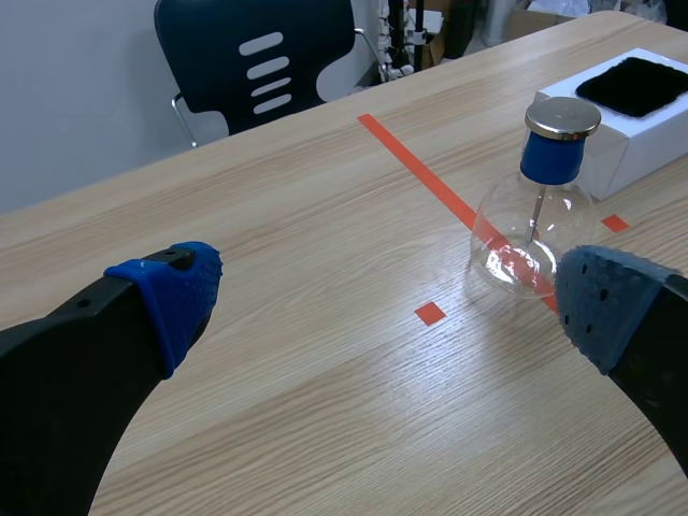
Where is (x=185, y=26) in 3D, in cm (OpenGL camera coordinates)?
(-32.8, 48.5, -84.7)

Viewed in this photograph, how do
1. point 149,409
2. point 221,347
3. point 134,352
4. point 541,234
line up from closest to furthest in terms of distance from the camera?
point 134,352, point 541,234, point 149,409, point 221,347

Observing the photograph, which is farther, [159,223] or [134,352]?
[159,223]

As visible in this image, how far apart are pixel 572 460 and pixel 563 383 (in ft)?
0.185

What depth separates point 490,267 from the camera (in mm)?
352

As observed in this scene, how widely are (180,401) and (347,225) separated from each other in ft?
0.761

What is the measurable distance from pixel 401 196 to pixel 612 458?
1.004ft

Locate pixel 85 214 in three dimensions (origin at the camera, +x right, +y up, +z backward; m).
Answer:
(-0.318, 0.062, -0.508)

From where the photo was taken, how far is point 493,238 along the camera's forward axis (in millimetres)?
338

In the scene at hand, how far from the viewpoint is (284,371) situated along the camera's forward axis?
1.136 feet

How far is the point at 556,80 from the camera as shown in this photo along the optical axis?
0.605 metres

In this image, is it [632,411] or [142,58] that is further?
[142,58]

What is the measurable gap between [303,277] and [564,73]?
508 millimetres

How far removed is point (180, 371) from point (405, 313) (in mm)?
199

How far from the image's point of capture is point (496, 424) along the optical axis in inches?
11.91

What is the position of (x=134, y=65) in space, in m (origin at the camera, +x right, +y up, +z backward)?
(-0.454, 0.428, -0.892)

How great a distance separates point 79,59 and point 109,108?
101 millimetres

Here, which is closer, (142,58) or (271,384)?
(271,384)

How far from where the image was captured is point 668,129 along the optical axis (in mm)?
404

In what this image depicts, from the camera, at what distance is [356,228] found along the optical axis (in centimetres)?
44.6

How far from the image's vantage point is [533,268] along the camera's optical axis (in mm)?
333

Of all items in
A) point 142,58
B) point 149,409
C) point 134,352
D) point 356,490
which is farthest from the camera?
point 142,58

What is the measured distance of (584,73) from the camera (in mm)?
449
